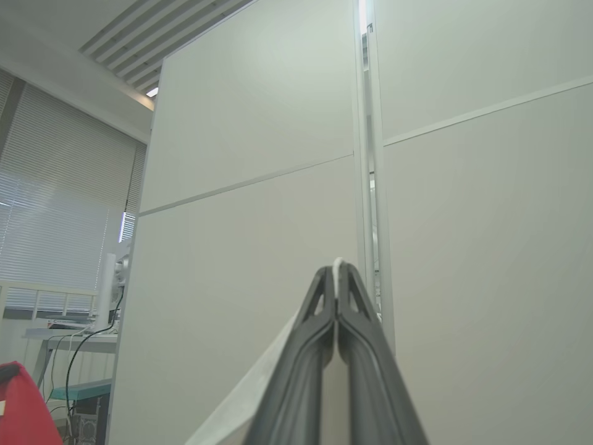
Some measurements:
[INFO] deeper object, the spot at <323, 192> vs the spot at <411, 325>: The spot at <323, 192>
[INFO] the spot at <380, 110> camera range: 65.6 centimeters
[INFO] the spot at <146, 218> observed depth: 100.2 centimeters
[INFO] camera-to-spot at <430, 404> distance: 44.6 centimeters
[INFO] camera-to-spot at <501, 159> distance: 49.4 centimeters
[INFO] true distance the spot at <430, 404> to the spot at <380, 110>: 57.4 centimeters
